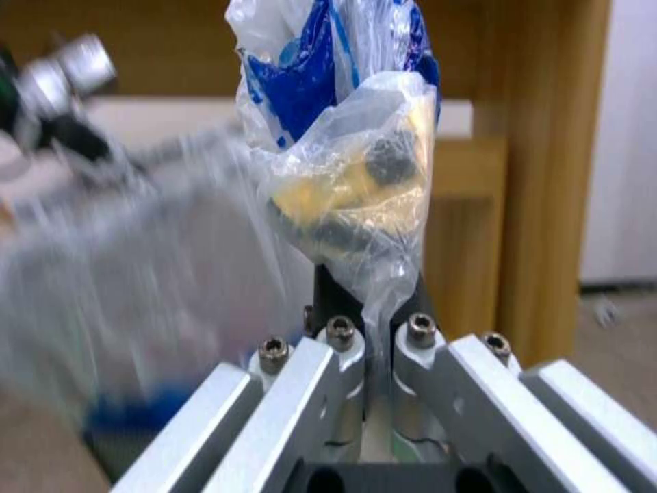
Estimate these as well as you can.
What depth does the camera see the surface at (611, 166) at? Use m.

approximately 1.334 m

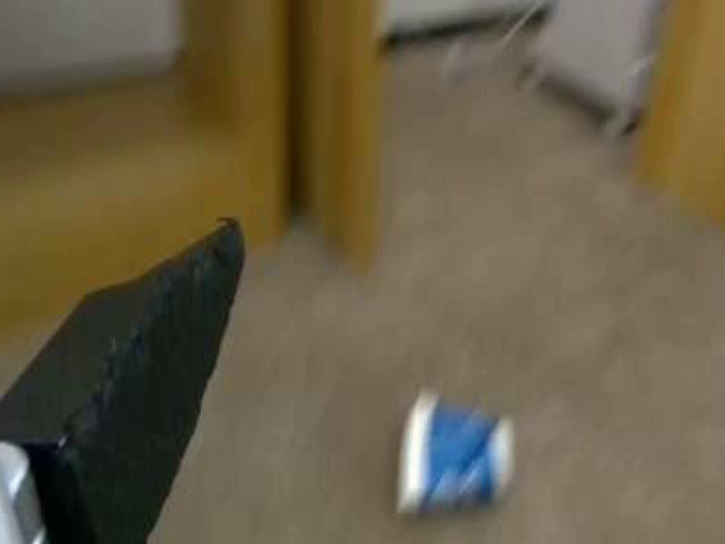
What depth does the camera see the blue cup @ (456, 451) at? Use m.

approximately 0.662 m

